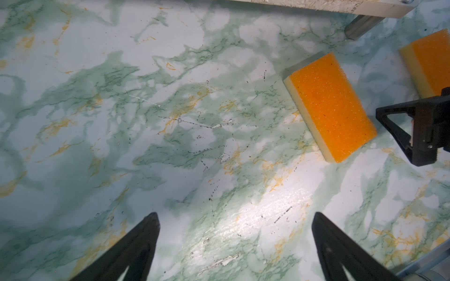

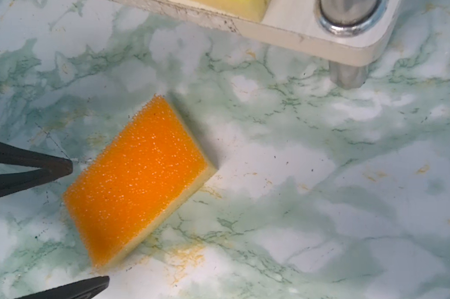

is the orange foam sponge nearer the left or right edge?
left
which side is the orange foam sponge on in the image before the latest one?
right
